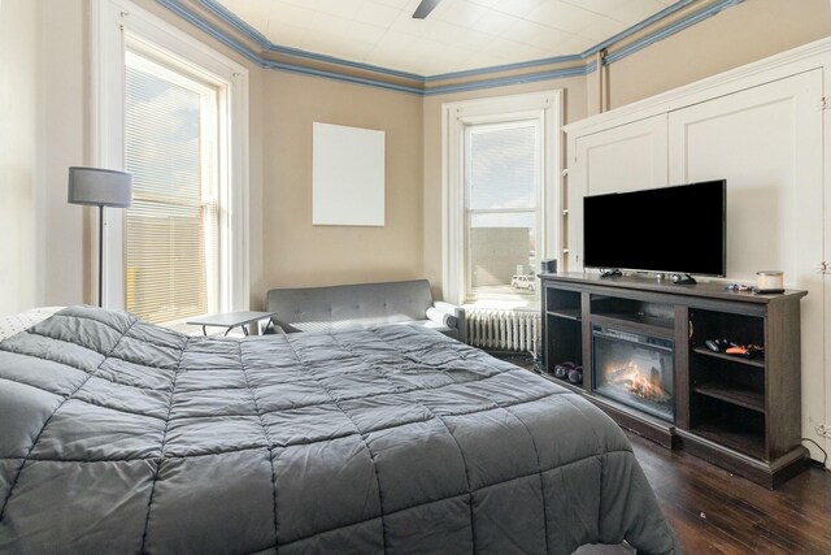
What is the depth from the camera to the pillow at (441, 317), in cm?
396.1
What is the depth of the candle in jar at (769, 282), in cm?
219.9
